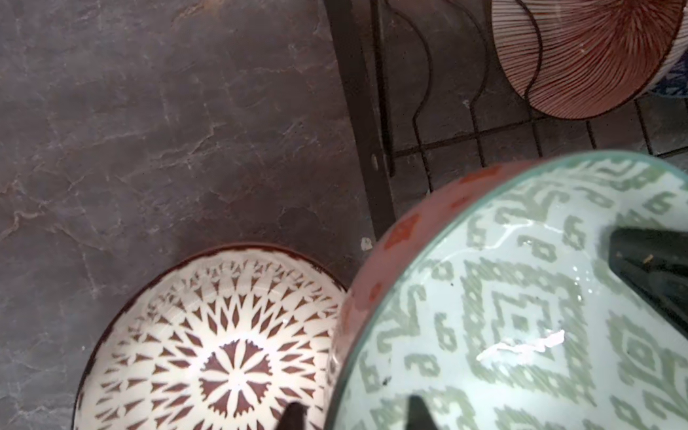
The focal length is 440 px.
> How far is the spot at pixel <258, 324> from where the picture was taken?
18.9 cm.
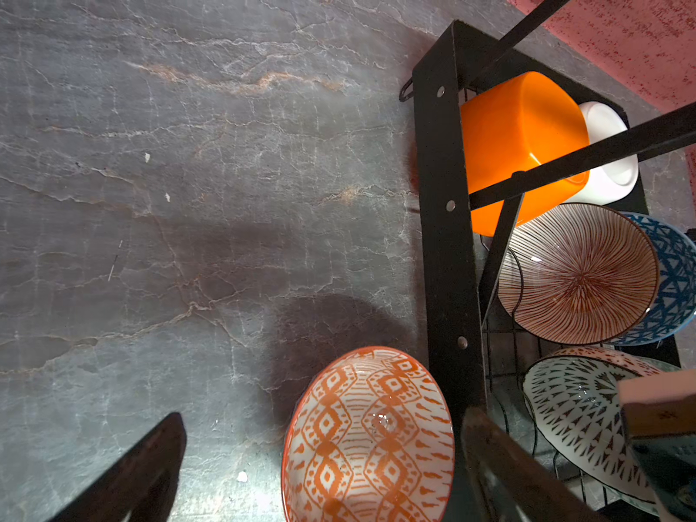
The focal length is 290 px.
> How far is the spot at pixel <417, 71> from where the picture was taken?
28.3 cm.
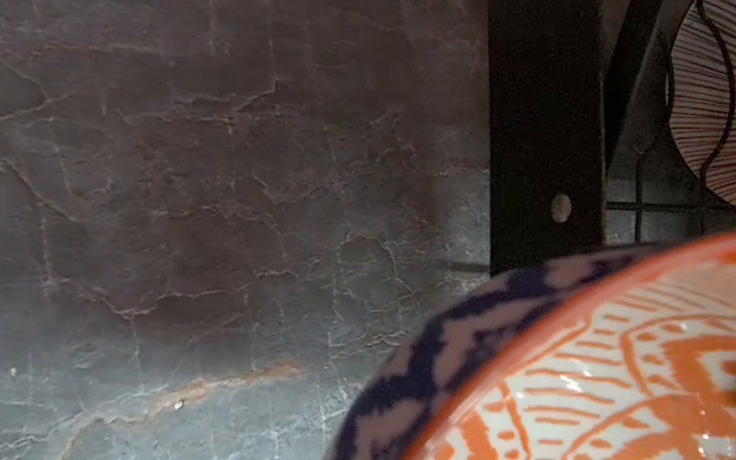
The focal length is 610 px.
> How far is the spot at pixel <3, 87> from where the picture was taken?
17.6 cm.
